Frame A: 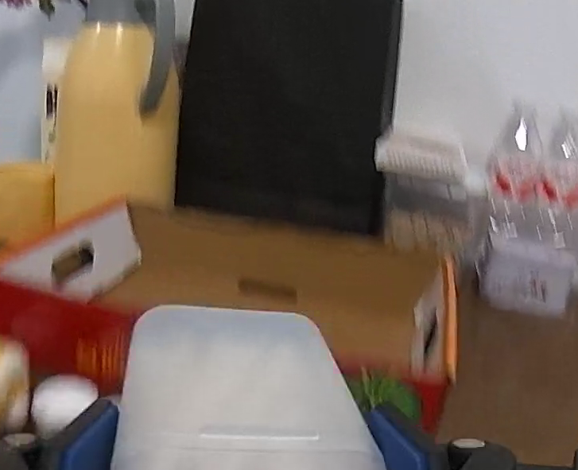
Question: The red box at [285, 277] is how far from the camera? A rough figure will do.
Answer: Somewhere near 22 inches.

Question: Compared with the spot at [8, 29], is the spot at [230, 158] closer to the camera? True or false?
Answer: true

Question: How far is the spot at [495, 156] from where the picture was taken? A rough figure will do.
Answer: Roughly 28 inches.

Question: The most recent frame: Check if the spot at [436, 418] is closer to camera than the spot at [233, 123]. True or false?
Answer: true

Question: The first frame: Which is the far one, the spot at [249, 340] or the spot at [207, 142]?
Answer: That's the spot at [207, 142].

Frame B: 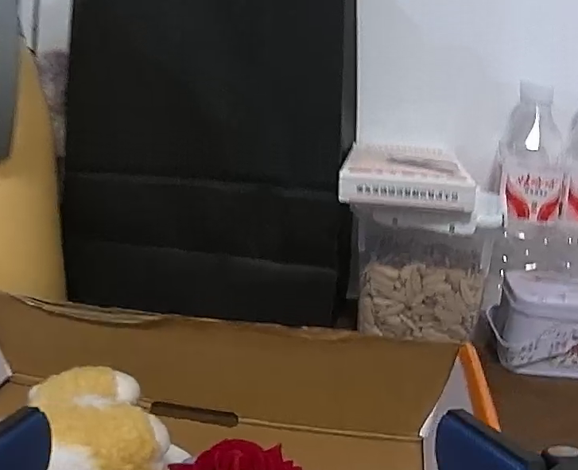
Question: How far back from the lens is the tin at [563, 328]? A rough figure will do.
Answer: Estimated at 17 inches.

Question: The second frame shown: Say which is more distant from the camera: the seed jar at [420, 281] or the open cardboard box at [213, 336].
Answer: My answer is the seed jar.

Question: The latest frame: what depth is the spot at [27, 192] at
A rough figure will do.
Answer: 16 inches.

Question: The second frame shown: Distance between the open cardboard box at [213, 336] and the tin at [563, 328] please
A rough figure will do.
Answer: approx 11 inches

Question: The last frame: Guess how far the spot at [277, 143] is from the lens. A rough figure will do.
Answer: Maybe 18 inches.

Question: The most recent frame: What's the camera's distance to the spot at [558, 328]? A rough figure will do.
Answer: About 17 inches from the camera.

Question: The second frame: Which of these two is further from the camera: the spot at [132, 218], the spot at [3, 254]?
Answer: The spot at [132, 218] is farther.

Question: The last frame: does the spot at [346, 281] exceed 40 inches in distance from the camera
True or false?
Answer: false

